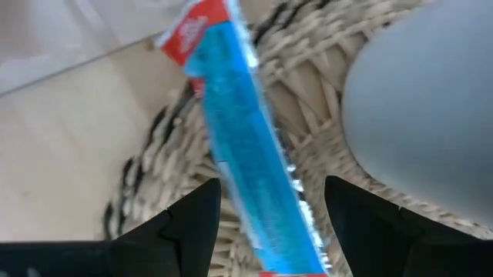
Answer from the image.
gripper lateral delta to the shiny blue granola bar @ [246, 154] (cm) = 1.1 to the left
